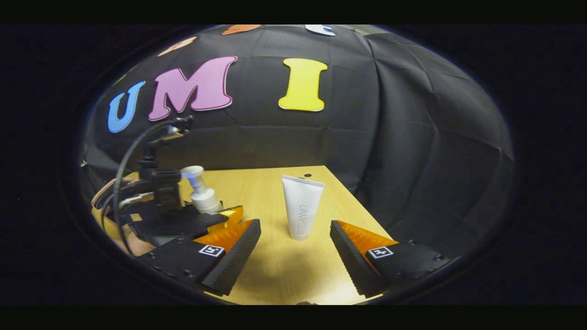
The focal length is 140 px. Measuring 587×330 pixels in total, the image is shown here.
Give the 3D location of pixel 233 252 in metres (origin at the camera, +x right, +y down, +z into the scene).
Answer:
(-0.042, 0.060, 0.074)

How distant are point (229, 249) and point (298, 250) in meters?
0.16

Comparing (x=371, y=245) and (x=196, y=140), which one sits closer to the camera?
(x=371, y=245)

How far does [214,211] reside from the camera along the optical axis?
0.19 m

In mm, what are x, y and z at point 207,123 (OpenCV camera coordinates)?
(-306, -213, 384)

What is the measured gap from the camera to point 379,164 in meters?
0.57

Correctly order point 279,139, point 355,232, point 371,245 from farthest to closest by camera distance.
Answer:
point 279,139
point 355,232
point 371,245

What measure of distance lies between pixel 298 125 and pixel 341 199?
0.32 meters

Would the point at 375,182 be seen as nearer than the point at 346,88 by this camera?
No

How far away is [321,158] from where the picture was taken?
56.4 centimetres

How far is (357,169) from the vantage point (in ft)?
2.12

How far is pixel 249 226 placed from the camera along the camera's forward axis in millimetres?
123

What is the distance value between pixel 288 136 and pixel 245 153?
0.586 feet

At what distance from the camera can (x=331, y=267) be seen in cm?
16.5

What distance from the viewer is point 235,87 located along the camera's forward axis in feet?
1.07

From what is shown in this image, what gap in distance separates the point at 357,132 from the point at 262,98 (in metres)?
0.40

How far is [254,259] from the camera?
17.7 cm
